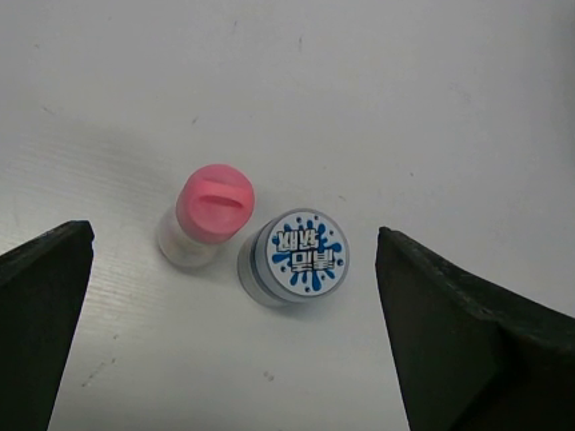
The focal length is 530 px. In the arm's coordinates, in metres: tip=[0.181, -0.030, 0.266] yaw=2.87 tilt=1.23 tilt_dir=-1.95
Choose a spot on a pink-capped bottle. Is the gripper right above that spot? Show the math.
Pink-capped bottle: at (215, 204)
Going straight down, the gripper lands at: (141, 312)
Offset right in the picture ≈ 0.025 m
Offset up in the picture ≈ 0.048 m
Picture right, in the arm's axes = (cos(yaw), sin(yaw)) = (cos(2.87), sin(2.87)) = (-0.963, 0.268)
Picture up, in the arm's axes = (-sin(yaw), cos(yaw)) = (-0.268, -0.963)
Move = offset right * picture right + offset up * picture up = 0.025 * (-0.963, 0.268) + 0.048 * (-0.268, -0.963) = (-0.037, -0.040) m
Target = tip + move = (0.181, -0.030) + (-0.037, -0.040) = (0.144, -0.070) m
Distance to move = sqrt((-0.037)^2 + (-0.040)^2) = 0.054 m
Lined up (within 0.02 m)? 0.054 >= 0.02, so no
